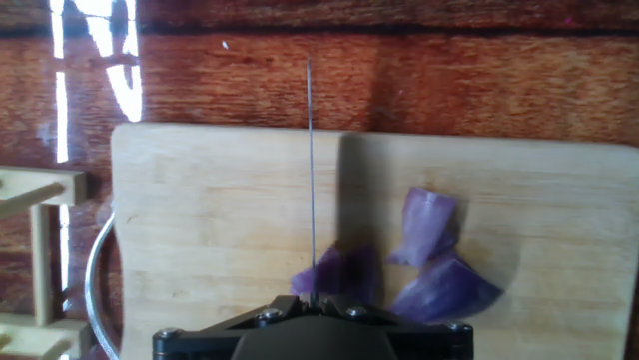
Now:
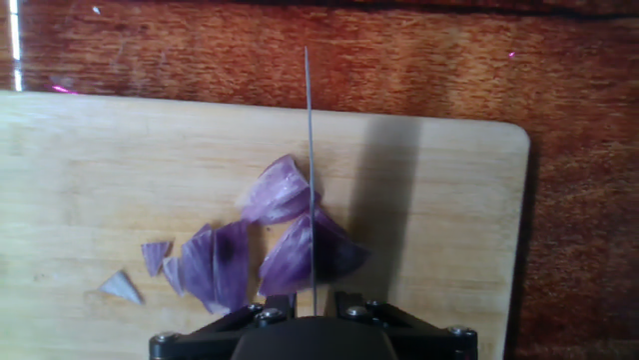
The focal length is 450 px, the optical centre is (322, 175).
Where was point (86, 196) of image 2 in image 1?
[221, 220]
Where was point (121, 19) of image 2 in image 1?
[247, 53]
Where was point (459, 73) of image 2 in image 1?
[578, 95]
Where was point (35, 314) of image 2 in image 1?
[173, 326]
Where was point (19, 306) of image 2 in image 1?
[159, 319]
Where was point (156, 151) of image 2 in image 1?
[284, 178]
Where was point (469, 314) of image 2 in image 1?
[586, 332]
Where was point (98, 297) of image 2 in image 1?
[231, 311]
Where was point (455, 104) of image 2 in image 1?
[574, 126]
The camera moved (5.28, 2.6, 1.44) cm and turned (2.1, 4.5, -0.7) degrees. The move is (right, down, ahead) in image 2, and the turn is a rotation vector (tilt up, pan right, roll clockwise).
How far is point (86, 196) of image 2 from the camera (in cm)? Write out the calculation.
In image 1: (221, 220)
Lens distortion: small
With the camera's turn undone = (221, 220) rotated by (-2.1, -4.5, 0.7) degrees = (182, 236)
Parallax in x = 182 - 86 = 96 px
Pixels from centre = 182 - 322 = -140 px
Depth = (focal length × move right - pixels from centre × move ahead) / parallax = (450 × 5.28 - (-140) × 1.44) / 96 = (2376 - (-201.6)) / 96 = 2577.6 / 96 = 26.8 cm
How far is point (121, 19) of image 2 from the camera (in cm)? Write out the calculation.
In image 1: (247, 53)
Lens distortion: small
With the camera's turn undone = (247, 53) rotated by (-2.1, -4.5, 0.7) degrees = (212, 68)
Parallax in x = 212 - 121 = 91 px
Pixels from centre = 212 - 322 = -110 px
Depth = (focal length × move right - pixels from centre × move ahead) / parallax = (450 × 5.28 - (-110) × 1.44) / 91 = (2376 - (-158.4)) / 91 = 2534.4 / 91 = 27.9 cm
